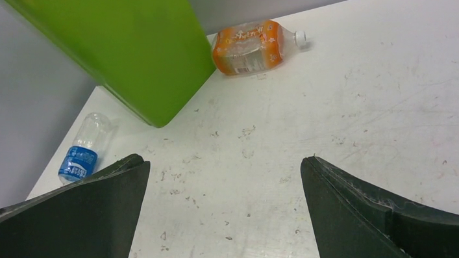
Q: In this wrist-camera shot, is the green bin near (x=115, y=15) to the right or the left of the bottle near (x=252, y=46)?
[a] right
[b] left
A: b
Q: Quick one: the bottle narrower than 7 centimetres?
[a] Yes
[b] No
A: b
